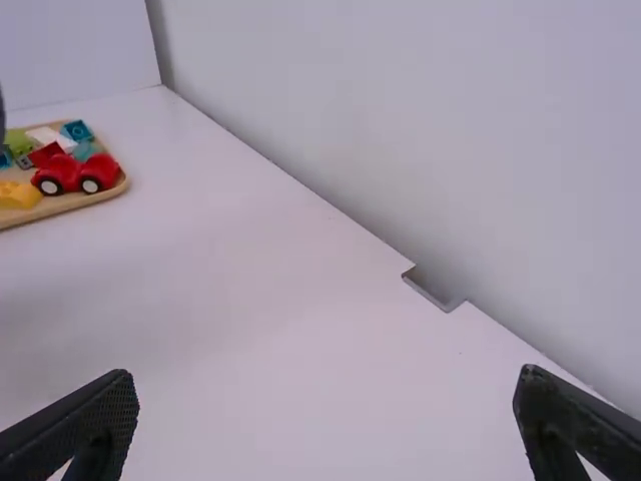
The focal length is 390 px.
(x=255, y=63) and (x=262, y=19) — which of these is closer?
(x=262, y=19)

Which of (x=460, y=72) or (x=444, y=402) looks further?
(x=460, y=72)

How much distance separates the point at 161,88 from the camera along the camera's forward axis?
84.6 cm

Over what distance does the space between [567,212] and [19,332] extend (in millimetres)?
474

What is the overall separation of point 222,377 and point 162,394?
0.047 meters

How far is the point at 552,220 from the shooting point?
12.75 inches

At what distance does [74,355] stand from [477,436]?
329 millimetres

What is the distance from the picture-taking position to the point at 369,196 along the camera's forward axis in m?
0.497

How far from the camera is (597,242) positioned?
301 millimetres

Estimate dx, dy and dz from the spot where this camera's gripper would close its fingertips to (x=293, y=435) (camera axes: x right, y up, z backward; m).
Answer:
(-0.021, -0.104, -0.190)

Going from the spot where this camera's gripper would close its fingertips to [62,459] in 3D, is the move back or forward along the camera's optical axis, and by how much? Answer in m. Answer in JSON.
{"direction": "back", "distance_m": 0.025}

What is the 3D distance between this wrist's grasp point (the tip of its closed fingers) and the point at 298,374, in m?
0.241

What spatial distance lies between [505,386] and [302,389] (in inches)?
6.66

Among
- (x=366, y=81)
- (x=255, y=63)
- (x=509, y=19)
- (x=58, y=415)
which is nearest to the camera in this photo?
(x=58, y=415)

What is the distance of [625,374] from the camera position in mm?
320

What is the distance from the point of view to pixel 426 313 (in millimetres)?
386

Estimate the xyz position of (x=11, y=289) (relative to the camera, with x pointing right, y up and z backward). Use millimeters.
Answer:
(-302, -43, -378)

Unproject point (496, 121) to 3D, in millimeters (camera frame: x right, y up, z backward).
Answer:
(148, 105, -332)

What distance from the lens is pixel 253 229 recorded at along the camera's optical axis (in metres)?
0.475

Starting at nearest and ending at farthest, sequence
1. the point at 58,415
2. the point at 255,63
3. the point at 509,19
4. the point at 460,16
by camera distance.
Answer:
the point at 58,415, the point at 509,19, the point at 460,16, the point at 255,63

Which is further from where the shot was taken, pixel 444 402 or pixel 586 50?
pixel 444 402

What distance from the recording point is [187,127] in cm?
69.4

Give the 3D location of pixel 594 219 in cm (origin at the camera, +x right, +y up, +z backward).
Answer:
(20.9, 1.9, -29.8)

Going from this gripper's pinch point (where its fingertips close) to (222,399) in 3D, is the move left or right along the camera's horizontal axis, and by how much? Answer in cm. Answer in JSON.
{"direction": "left", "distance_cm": 7.7}

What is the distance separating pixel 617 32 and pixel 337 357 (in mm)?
305

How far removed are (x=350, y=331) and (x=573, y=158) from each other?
229 mm

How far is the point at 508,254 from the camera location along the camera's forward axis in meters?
0.368
